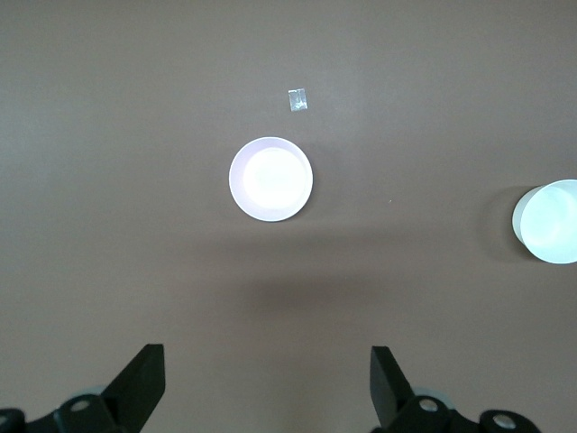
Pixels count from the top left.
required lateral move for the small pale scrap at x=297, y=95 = right
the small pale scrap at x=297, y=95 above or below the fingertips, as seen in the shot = above
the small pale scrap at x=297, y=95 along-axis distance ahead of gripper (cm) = 37.2
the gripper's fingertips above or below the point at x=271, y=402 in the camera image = above
